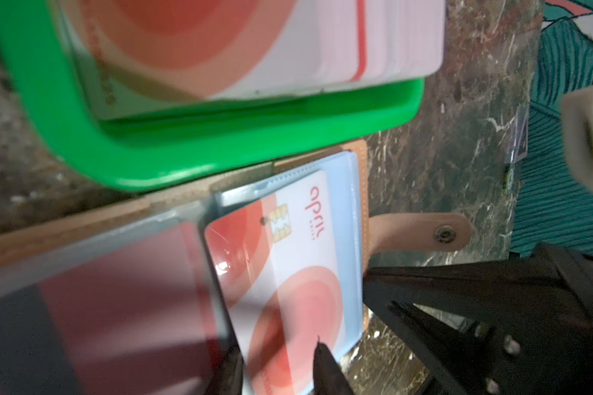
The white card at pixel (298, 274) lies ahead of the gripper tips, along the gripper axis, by 0.018 m.
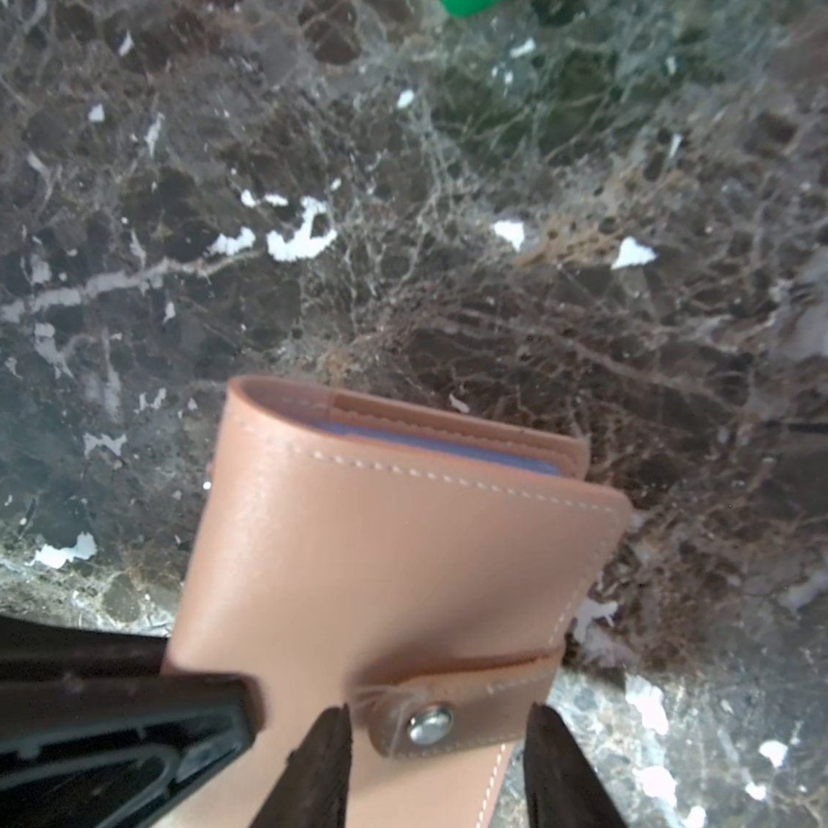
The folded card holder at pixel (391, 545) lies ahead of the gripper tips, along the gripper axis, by 0.006 m.
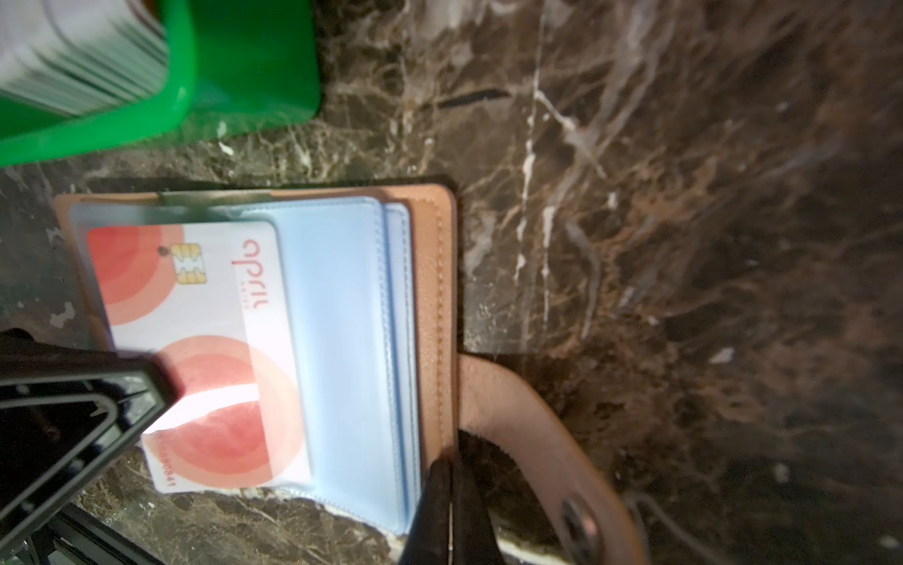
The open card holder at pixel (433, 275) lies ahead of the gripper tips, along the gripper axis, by 0.010 m.
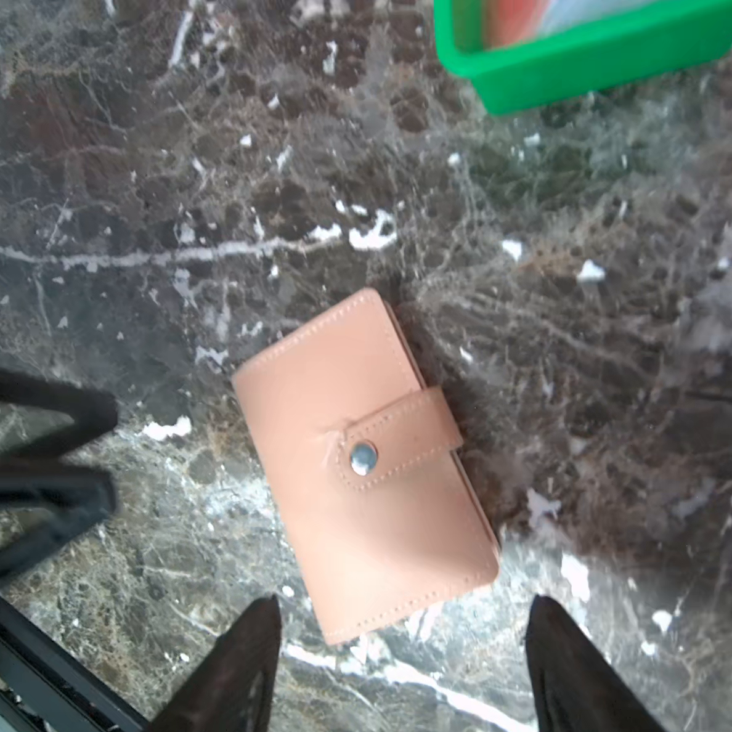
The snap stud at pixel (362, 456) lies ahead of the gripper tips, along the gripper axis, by 0.057 m.
